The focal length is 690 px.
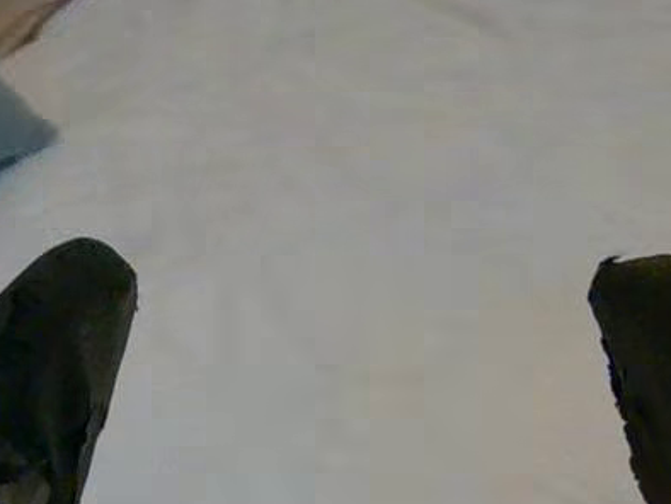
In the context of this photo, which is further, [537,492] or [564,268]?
[564,268]

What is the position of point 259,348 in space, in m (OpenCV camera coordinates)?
(-0.036, 0.046, 0.331)

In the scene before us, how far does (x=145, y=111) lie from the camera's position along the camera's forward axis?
0.526 metres

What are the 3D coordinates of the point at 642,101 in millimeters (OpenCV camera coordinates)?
(187, -92, 423)

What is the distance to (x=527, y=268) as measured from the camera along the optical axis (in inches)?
13.33

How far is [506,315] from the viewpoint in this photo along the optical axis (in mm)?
319

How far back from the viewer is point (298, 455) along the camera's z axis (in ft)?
0.940

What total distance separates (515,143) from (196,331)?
0.708 feet

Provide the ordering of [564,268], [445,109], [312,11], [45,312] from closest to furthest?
1. [45,312]
2. [564,268]
3. [445,109]
4. [312,11]

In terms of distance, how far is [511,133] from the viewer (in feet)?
1.389

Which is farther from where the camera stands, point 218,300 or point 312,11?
point 312,11

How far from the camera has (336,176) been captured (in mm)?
422

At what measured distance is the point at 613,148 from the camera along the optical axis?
1.295 ft

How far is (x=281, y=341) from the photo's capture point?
0.332 meters

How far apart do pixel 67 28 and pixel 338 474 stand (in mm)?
592

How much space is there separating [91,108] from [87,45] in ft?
0.444

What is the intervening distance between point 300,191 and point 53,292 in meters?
0.337

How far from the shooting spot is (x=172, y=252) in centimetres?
39.4

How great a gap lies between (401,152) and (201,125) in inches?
6.13

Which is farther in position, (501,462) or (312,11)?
(312,11)

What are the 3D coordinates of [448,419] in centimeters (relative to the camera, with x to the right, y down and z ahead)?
(4.6, 6.8, 28.6)

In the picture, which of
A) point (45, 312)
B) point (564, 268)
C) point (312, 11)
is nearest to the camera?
point (45, 312)

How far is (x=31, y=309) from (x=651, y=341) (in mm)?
75
